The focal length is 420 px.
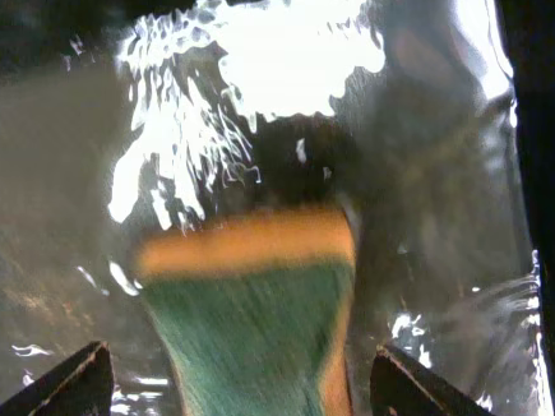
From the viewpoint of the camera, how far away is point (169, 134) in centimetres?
11.1

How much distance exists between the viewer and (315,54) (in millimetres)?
108

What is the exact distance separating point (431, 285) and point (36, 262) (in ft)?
0.377

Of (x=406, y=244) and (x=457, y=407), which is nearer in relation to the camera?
(x=457, y=407)

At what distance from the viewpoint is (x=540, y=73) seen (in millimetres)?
103

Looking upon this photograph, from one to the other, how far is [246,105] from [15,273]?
0.085 metres

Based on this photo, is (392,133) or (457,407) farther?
(392,133)

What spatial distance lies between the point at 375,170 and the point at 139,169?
6.4 cm

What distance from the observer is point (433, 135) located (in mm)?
112

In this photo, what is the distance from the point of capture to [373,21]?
0.107 m

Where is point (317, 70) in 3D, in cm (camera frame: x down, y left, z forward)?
(-3.5, -1.0, 10.9)

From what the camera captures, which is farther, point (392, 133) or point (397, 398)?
point (392, 133)

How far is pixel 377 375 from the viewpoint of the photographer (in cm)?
9.4

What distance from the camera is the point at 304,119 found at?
11.1 cm

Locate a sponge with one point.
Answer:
(250, 272)

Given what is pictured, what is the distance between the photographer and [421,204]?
11.5 centimetres

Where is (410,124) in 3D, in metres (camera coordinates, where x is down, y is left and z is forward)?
(-0.022, -0.034, 0.111)

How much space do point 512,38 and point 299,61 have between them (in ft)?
0.170
